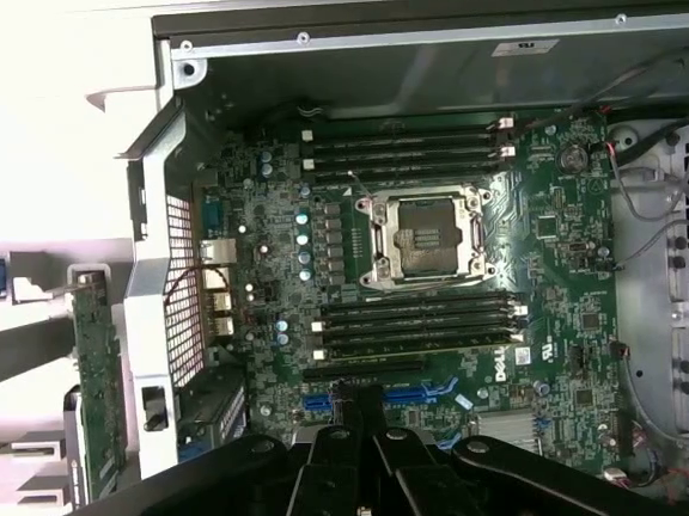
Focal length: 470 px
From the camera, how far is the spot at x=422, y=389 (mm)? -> 352
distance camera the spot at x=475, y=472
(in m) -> 0.098
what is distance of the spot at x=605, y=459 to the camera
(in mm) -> 363
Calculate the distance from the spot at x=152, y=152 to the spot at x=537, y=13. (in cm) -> 18.4
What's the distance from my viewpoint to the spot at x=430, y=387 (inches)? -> 13.9
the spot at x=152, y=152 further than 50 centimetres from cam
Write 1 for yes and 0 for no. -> 0
